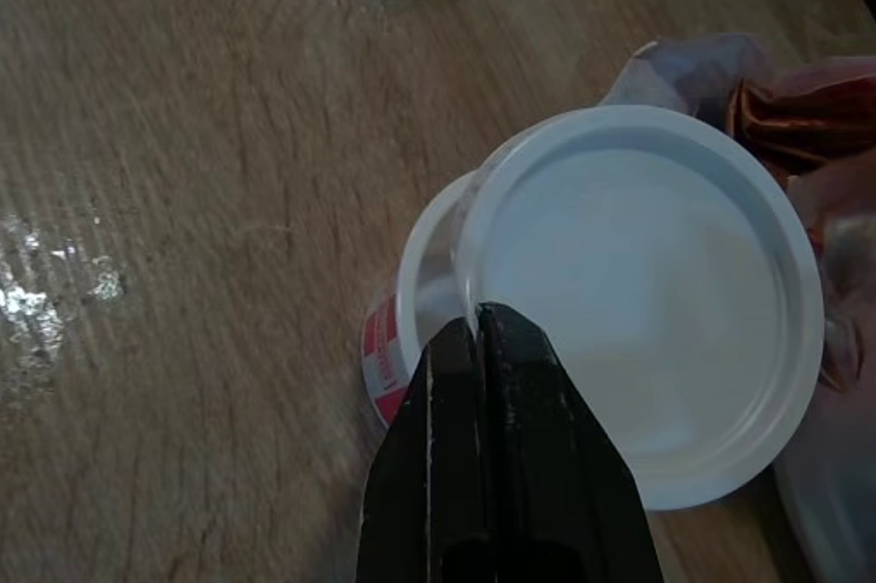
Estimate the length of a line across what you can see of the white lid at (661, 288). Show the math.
Actual size ≈ 6.8 cm
Endpoints: (525, 136), (791, 434)
Size in the image = √((791 − 525)² + (434 − 136)²) = 399 px
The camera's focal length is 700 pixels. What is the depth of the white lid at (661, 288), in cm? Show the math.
Distance = focal length × actual size ÷ size in the image = 700 × 6.8 ÷ 399 = 11.9 cm
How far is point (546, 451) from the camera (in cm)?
7.4
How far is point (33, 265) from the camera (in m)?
0.153
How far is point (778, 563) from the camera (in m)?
0.204
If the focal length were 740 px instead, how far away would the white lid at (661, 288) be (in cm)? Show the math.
Distance = focal length × actual size ÷ size in the image = 740 × 6.8 ÷ 399 = 12.6 cm
